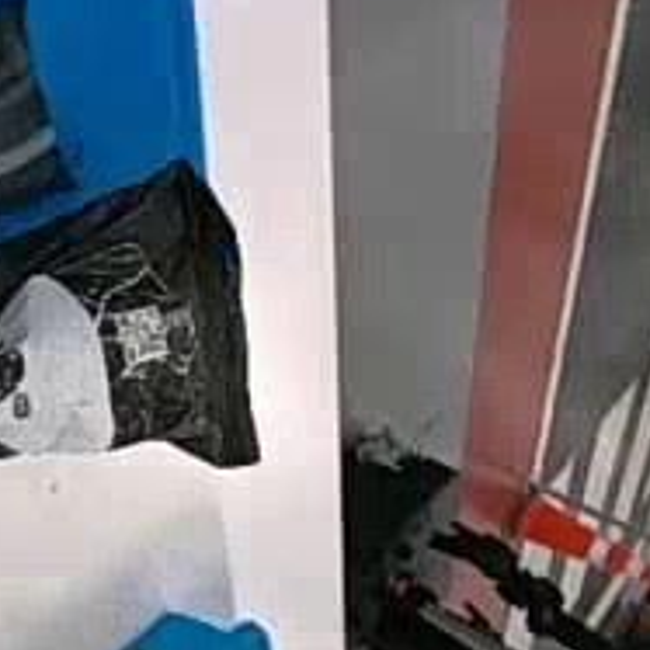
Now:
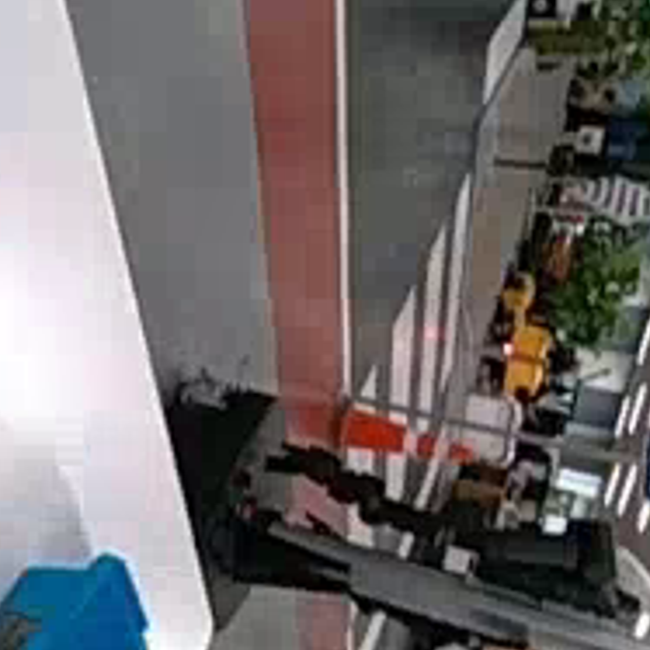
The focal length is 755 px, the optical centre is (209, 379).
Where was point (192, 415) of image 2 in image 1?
[366, 472]
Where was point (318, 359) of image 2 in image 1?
[510, 439]
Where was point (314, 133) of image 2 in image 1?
[555, 203]
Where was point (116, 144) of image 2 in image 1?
[344, 185]
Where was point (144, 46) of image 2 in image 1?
[391, 92]
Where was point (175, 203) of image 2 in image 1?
[391, 253]
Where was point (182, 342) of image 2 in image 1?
[370, 394]
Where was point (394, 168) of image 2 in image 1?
[638, 252]
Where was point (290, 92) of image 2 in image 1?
[536, 156]
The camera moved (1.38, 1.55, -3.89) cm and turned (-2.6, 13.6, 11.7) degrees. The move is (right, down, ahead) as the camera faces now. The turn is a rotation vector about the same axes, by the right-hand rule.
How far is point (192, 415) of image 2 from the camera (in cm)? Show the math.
In image 1: (366, 472)
Lens distortion: small
Corrected for the turn = (366, 472) rotated by (2.6, -13.6, -11.7) degrees = (197, 421)
Disparity in y = 421 - 415 = 6 px, too small to triangulate
Depth by eye ≈ 228.1 cm
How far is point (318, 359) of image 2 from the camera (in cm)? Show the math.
In image 1: (510, 439)
Lens distortion: small
Corrected for the turn = (510, 439) rotated by (2.6, -13.6, -11.7) degrees = (320, 361)
Disparity in x = 320 - 318 = 2 px, too small to triangulate
Depth by eye ≈ 373.7 cm
